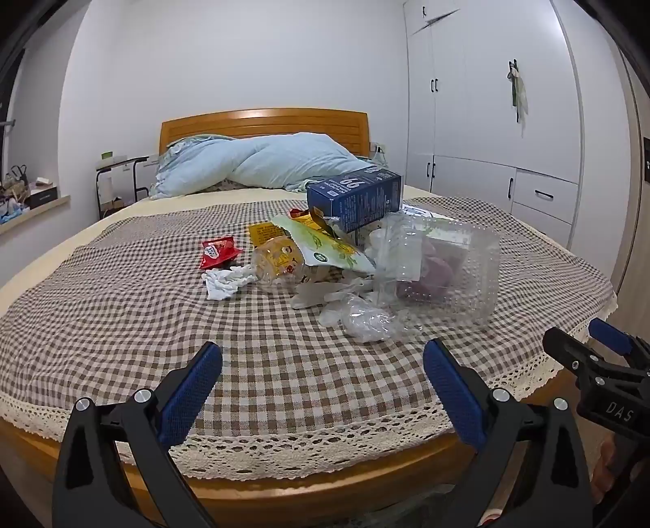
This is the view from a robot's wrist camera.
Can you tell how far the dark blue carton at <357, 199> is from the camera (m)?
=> 0.268 m
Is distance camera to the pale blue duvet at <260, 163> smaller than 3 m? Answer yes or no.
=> yes
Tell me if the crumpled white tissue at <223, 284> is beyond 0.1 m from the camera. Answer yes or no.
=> yes
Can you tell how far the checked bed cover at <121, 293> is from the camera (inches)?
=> 10.1 in
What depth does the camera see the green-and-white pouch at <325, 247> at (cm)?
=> 24.5 cm
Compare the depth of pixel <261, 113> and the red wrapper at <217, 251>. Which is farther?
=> pixel <261, 113>
